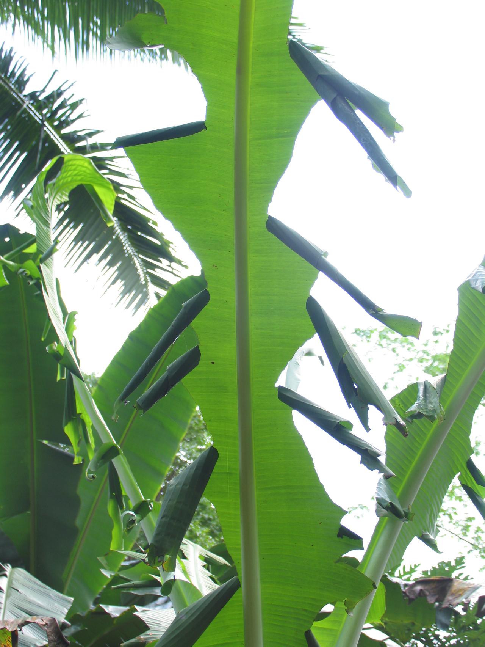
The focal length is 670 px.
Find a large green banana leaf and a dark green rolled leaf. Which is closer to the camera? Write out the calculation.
Large green banana leaf: pixel (133, 439), depth: about 179.8 cm
Dark green rolled leaf: pixel (339, 279), depth: about 98.0 cm
Depths: 98.0 < 179.8
Closer to the camera: dark green rolled leaf
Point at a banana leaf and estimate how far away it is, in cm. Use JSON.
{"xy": [246, 326], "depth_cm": 110.6}
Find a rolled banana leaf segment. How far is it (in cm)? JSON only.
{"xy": [345, 109], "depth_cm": 89.1}
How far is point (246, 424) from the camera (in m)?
1.090
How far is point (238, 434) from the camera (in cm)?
109.9
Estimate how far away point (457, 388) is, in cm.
134.1
